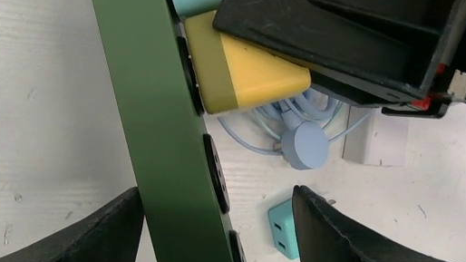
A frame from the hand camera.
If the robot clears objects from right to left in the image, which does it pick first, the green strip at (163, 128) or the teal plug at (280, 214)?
The teal plug.
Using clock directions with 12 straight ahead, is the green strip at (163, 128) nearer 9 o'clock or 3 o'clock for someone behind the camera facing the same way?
9 o'clock.
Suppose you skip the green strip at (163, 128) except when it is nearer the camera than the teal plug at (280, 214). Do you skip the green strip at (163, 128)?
No.
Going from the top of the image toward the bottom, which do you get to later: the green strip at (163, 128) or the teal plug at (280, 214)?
The teal plug.
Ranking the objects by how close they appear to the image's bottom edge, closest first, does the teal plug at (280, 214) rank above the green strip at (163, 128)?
Yes.
